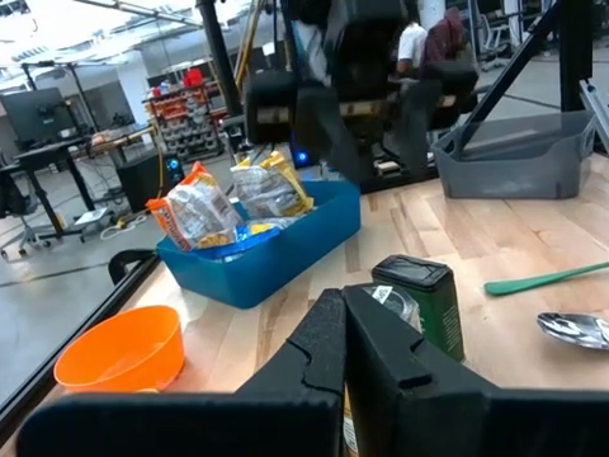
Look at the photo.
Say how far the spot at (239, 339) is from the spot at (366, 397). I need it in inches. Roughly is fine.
14 in.
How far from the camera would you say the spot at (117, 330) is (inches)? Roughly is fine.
17 in.
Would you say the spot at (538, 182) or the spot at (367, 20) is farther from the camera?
The spot at (538, 182).
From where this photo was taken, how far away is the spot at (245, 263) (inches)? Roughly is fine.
18 in.
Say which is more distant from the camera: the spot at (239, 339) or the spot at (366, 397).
The spot at (239, 339).
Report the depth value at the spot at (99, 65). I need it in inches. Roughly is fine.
180 in.
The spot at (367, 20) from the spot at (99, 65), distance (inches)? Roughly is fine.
203 in.
